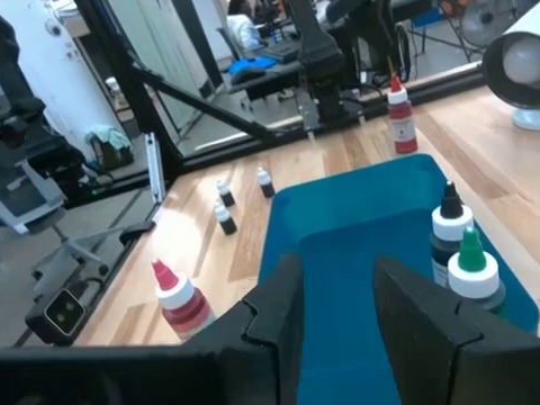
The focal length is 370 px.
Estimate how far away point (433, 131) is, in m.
0.624
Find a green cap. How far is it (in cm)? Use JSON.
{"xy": [471, 259], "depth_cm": 20.6}
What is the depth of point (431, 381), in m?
0.069
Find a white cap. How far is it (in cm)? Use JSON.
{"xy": [474, 285], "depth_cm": 20.5}
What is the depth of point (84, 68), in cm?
372.8
